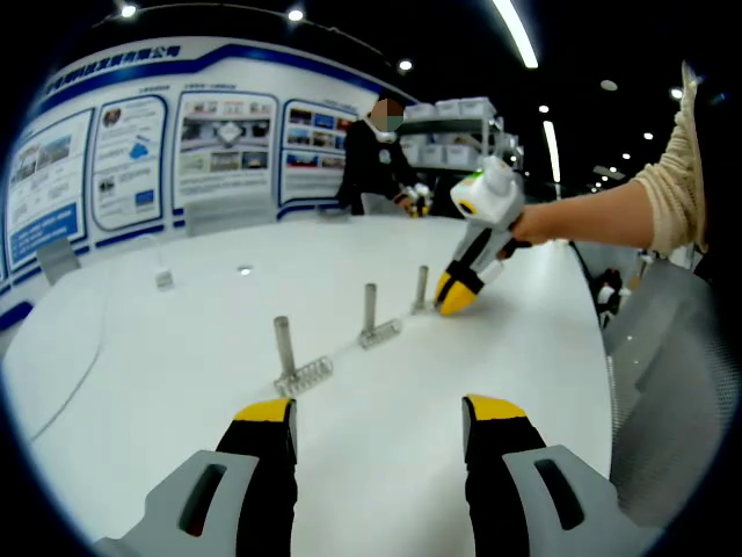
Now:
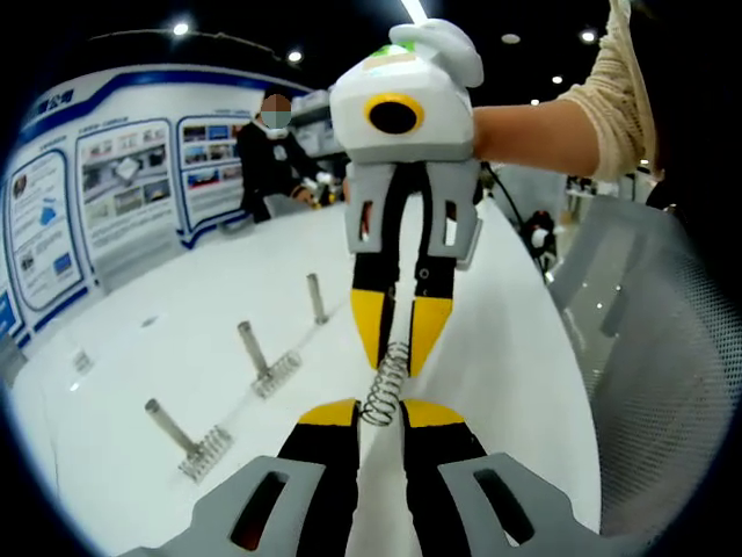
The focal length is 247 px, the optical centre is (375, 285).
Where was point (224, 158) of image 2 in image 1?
[326, 147]
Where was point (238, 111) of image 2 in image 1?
[345, 106]
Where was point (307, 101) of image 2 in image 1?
[414, 112]
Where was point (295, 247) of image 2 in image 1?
[391, 245]
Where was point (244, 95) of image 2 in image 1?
[352, 92]
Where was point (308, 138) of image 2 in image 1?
[410, 147]
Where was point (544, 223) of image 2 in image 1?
[613, 282]
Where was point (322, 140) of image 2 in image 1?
[422, 153]
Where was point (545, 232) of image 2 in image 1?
[611, 291]
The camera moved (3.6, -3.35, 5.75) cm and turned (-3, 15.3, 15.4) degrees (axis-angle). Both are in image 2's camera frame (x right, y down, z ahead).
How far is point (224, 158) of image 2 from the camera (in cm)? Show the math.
Match in image 1: (326, 147)
Lens distortion: too large to triangulate
Estimated depth ≈ 183.5 cm
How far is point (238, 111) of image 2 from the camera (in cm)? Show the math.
Match in image 1: (345, 106)
Lens distortion: too large to triangulate
Estimated depth ≈ 179.9 cm
